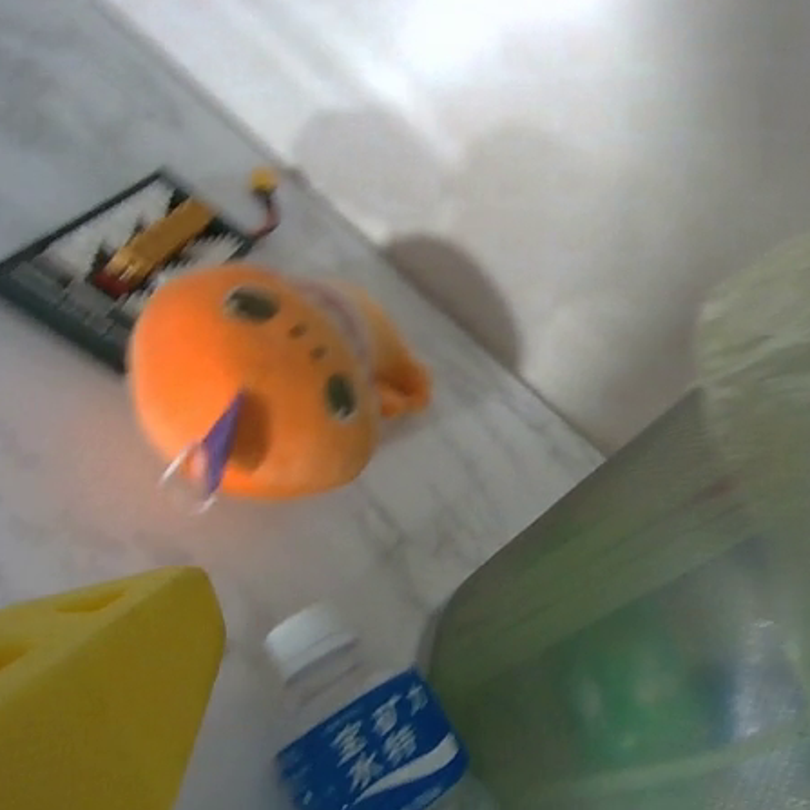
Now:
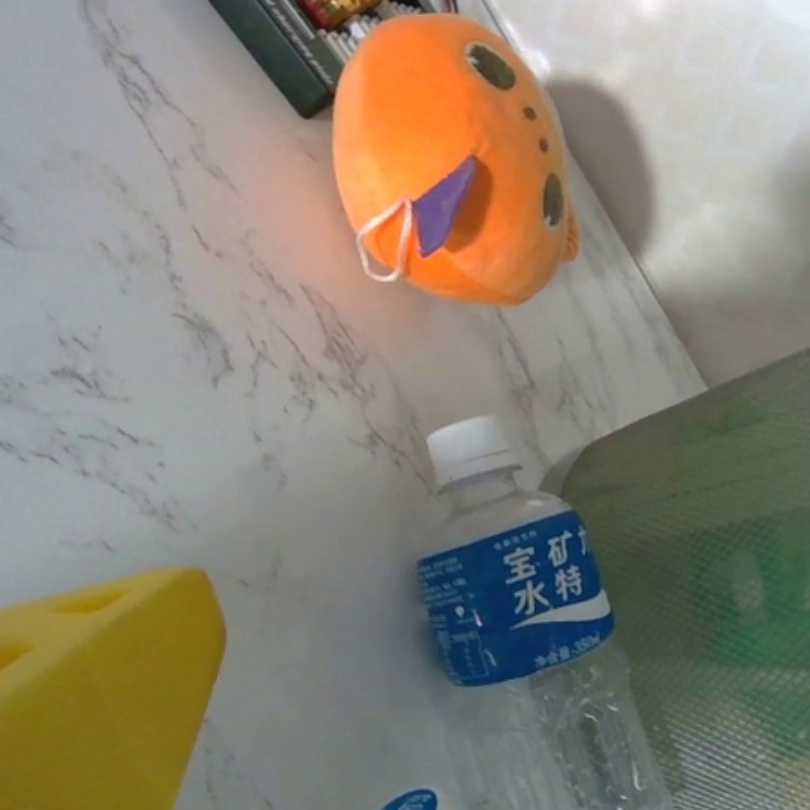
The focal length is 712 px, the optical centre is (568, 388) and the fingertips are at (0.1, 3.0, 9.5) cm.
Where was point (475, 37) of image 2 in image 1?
[235, 282]
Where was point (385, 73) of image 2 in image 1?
[155, 339]
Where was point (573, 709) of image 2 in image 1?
out of view
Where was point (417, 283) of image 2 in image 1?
[236, 499]
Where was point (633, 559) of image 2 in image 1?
[494, 688]
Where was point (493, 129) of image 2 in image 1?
[258, 361]
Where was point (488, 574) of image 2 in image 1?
[324, 758]
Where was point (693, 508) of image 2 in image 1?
[539, 627]
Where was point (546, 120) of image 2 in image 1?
[320, 327]
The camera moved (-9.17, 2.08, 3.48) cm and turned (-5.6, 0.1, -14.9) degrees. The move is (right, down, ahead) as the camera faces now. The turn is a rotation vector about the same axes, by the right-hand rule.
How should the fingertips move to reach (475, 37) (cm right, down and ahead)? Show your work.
Match in image 1: (235, 282)
Lens distortion: small
Without the rotation = (235, 282) rotated by (5.6, -0.1, 14.9) degrees = (274, 125)
Disparity in x = 274 - 475 = -201 px
Pixels from centre = 274 - 568 = -294 px
Depth = (focal length * move right - pixels from centre * move ahead) / disparity = (712 * (-9.17) - (-294) * 3.48) / (-201) = (-6529.04 - (-1023.12)) / (-201) = -5505.92 / (-201) = 27.4 cm
Right of the camera = (x - centre x) * depth / focal length = (475 - 568) * 27.4 / 712 = -3.6 cm
Down from the camera = (y - centre y) * depth / focal length = (37 - 388) * 27.4 / 712 = -13.5 cm
From the fingertips = (right, down, depth) - fingertips = (-3.6, -13.5, 27.4) - (0.1, 3.0, 9.5) = (-3.7, -16.5, 17.9) cm
Between the fingers? no
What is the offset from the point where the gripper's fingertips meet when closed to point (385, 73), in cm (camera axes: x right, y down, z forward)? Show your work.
Match in image 1: (155, 339)
Lens distortion: small
Without the rotation = (155, 339) rotated by (5.6, -0.1, 14.9) degrees = (182, 162)
Disparity in x = 182 - 385 = -203 px
Pixels from centre = 182 - 568 = -386 px
Depth = (focal length * move right - pixels from centre * move ahead) / disparity = (712 * (-9.17) - (-386) * 3.48) / (-203) = (-6529.04 - (-1343.28)) / (-203) = -5185.76 / (-203) = 25.5 cm
Right of the camera = (x - centre x) * depth / focal length = (385 - 568) * 25.5 / 712 = -6.6 cm
Down from the camera = (y - centre y) * depth / focal length = (73 - 388) * 25.5 / 712 = -11.3 cm
From the fingertips = (right, down, depth) - fingertips = (-6.6, -11.3, 25.5) - (0.1, 3.0, 9.5) = (-6.7, -14.3, 16.0) cm
Between the fingers? no
